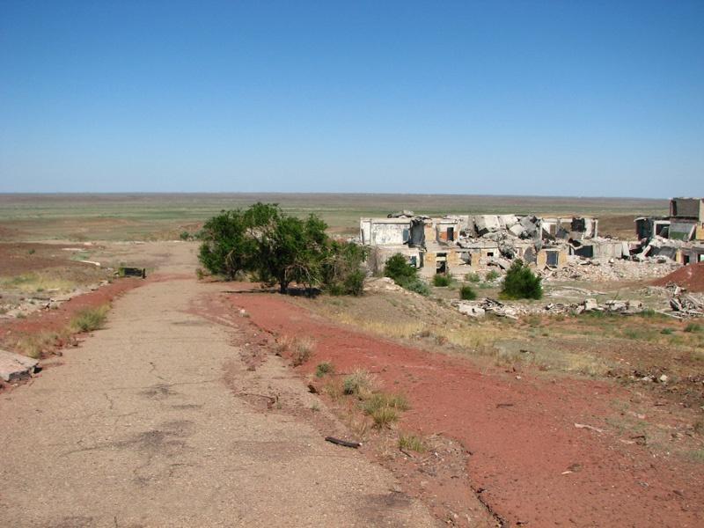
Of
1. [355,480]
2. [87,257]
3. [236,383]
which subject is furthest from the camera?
[87,257]

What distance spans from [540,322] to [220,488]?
87.5 ft

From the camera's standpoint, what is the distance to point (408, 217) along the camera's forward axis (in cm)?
5628

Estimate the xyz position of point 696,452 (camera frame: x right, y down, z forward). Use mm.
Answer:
(5448, 2985, 10000)

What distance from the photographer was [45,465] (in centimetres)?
859

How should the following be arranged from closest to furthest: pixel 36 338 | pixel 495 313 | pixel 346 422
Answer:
pixel 346 422
pixel 36 338
pixel 495 313

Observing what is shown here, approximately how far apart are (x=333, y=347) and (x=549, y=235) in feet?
170

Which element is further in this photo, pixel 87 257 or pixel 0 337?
pixel 87 257

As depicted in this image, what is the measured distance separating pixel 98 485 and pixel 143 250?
6283 centimetres

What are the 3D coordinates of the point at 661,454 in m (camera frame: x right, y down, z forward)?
(4.81, 2.96, 9.83)

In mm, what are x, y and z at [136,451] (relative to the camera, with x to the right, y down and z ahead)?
(-3100, 2707, 9109)

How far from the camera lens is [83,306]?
77.8 ft

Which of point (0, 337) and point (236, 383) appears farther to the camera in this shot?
point (0, 337)

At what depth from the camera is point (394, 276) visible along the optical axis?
137ft

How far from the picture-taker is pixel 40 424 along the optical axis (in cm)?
1039

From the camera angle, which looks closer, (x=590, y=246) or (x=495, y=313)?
(x=495, y=313)

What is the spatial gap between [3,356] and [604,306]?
30163mm

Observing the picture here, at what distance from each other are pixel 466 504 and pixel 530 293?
33724 millimetres

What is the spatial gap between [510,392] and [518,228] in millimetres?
51782

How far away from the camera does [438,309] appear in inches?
1288

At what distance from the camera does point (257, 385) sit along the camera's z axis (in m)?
13.3

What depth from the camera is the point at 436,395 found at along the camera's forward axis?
1243 centimetres

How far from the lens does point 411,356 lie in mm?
16281
